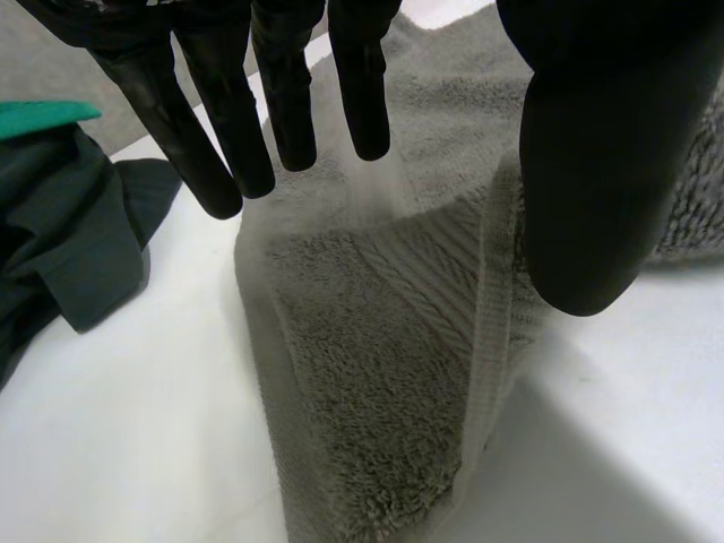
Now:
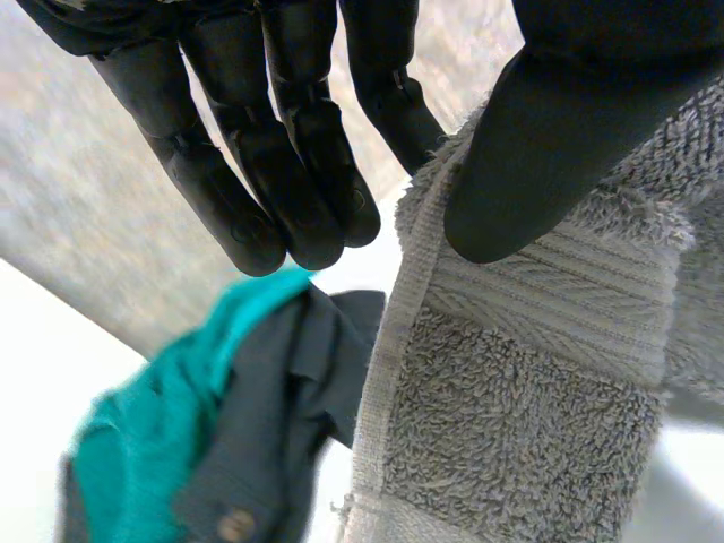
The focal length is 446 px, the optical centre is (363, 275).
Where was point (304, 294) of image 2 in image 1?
[63, 137]
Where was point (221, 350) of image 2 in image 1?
out of view
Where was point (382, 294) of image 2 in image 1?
hidden
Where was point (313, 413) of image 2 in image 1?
[23, 274]
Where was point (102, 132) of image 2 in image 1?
out of view
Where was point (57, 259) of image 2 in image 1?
out of view
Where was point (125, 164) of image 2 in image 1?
out of view
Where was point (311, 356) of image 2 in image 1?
[43, 207]
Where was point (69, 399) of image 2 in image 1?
out of view
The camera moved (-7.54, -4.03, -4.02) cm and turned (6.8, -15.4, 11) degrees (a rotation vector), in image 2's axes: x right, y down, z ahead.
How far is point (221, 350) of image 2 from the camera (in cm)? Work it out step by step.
In image 1: out of view, so can't triangulate
Depth by eye ≈ 37.7 cm
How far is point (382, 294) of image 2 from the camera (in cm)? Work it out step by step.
In image 1: hidden, so can't triangulate
Depth by eye ≈ 43.9 cm
